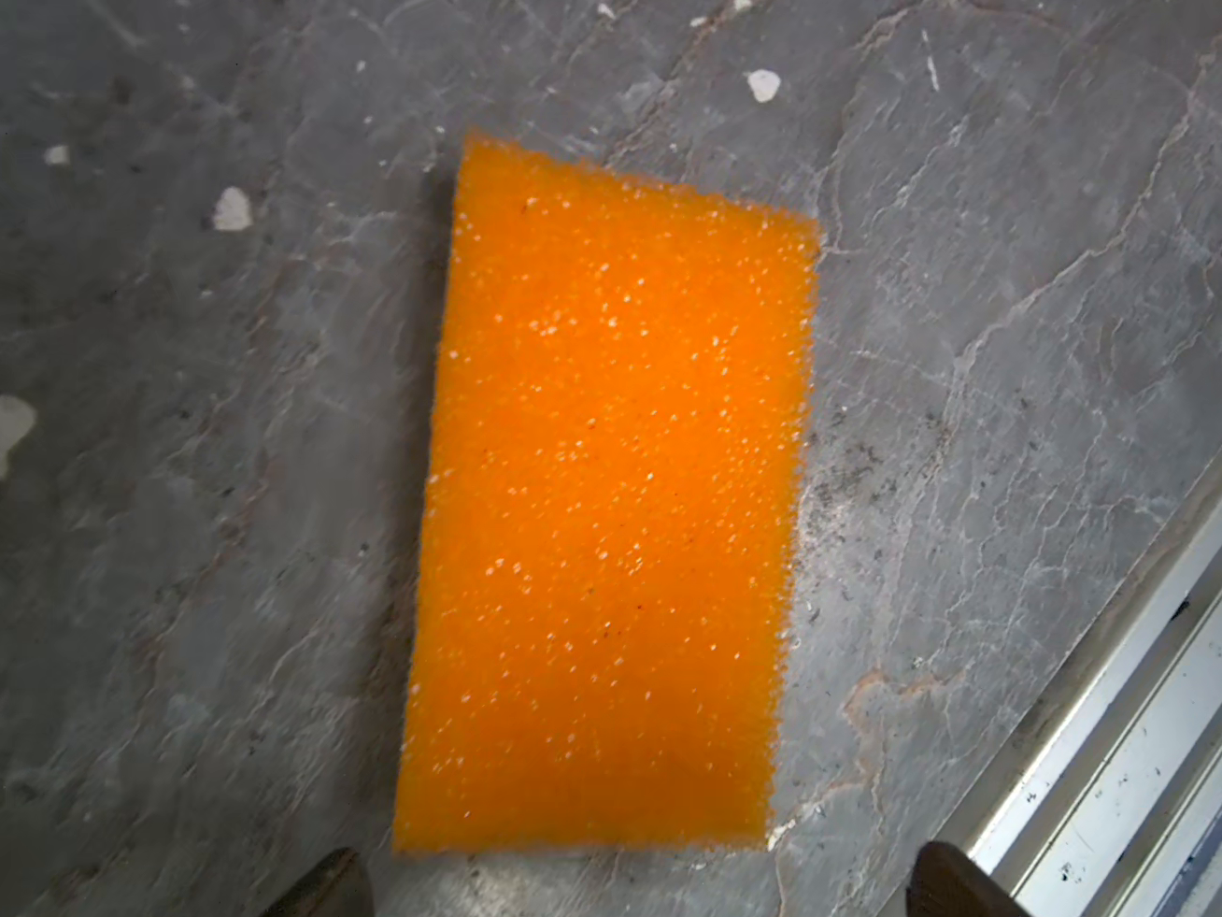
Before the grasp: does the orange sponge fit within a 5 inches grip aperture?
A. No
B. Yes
B

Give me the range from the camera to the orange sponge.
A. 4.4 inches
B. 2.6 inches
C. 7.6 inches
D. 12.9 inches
A

